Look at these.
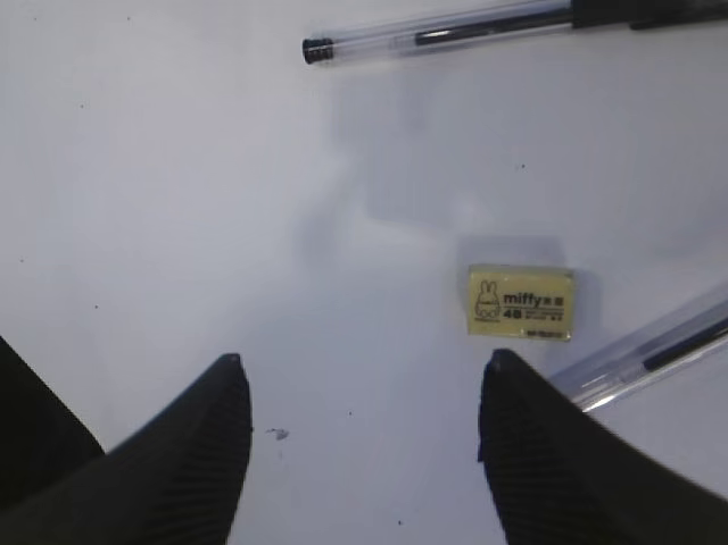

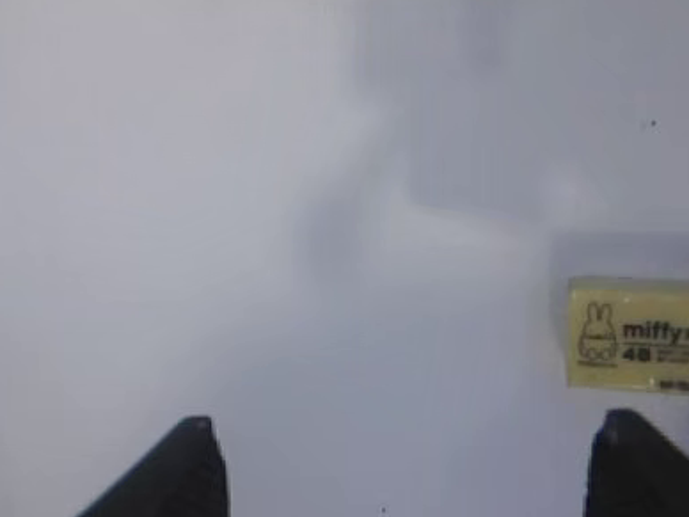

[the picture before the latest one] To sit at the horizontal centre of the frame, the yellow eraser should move left.
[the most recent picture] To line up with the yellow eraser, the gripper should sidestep right.
